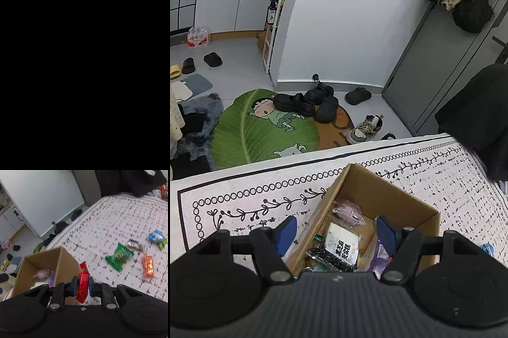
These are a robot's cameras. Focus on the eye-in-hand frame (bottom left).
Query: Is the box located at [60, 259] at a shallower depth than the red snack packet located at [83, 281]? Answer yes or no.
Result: no
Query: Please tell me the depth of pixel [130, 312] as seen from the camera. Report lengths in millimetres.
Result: 46 mm
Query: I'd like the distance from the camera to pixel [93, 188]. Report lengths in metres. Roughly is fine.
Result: 1.10 m
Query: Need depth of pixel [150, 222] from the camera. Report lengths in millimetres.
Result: 268 mm
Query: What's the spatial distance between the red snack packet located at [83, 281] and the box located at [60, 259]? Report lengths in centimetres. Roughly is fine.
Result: 8 cm
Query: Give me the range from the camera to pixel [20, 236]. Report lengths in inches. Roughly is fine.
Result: 71 in
